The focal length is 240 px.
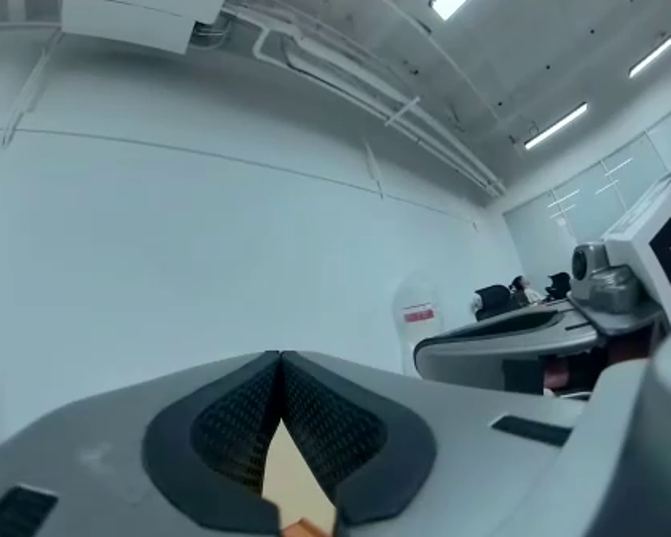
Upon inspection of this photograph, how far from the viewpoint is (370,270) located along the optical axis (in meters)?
1.616

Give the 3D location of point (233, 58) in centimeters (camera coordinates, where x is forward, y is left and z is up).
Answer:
(138.2, 74.1, 170.9)

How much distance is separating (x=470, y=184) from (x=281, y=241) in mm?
4762

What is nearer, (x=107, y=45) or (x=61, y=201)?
(x=61, y=201)

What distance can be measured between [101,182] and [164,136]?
42.8cm

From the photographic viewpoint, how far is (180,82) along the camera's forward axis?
3.407 feet

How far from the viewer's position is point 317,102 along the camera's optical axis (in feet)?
6.348

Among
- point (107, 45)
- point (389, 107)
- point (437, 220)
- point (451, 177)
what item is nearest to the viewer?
point (107, 45)

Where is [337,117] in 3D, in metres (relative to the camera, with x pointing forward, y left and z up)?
(2.050, -0.072, 1.430)

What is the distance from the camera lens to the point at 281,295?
3.696 ft

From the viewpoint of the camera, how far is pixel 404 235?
2.049 meters

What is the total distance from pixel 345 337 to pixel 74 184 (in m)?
1.499

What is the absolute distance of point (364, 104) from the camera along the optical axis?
169.1 cm

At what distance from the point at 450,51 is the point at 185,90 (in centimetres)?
295.0

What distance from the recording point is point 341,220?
1.581 m

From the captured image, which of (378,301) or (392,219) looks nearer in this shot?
(378,301)

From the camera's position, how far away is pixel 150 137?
2.781 feet

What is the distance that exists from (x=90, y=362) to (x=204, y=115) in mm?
1390

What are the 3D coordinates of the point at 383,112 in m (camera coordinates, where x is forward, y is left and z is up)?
(1.812, -0.460, 1.288)

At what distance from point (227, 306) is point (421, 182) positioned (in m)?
2.594

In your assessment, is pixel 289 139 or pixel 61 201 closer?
pixel 61 201

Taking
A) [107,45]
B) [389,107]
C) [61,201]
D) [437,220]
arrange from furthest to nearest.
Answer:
[437,220] → [389,107] → [107,45] → [61,201]

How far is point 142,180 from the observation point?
0.790 m
